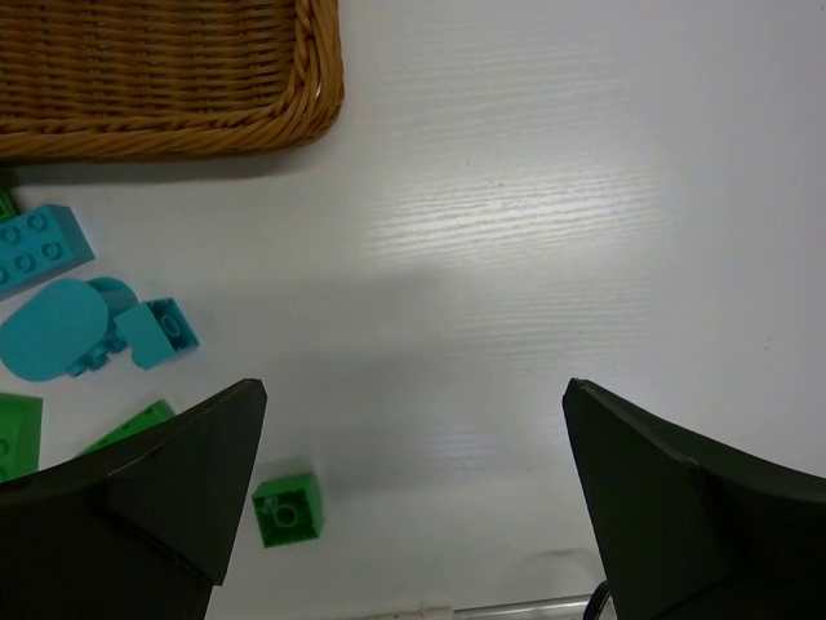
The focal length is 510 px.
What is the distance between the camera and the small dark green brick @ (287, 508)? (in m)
Around 0.28 metres.
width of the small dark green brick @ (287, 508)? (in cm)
Close to 4 centimetres.
